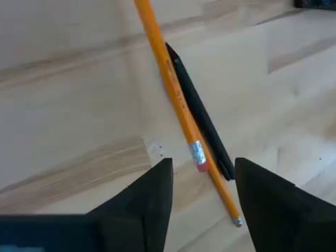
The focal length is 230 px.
What depth does the camera see the spot at pixel (113, 171) at? Answer: 15.6 centimeters
The orange pencil near (168, 77) is how far from the camera? Answer: 15.1 centimeters
Please give distance of the dark pen near (196, 111) from the orange pencil near (168, 77). Answer: 3.6 centimeters
Which is at a greater distance from the camera, the spot at pixel (296, 147) or the dark pen near (196, 111)? Answer: the spot at pixel (296, 147)
Work out how far the spot at pixel (311, 58) is from the camera's viewpoint. Answer: 22.8 centimeters
Seen from the camera, which is farther off, the spot at pixel (284, 200) or the spot at pixel (94, 69)? Answer: the spot at pixel (94, 69)
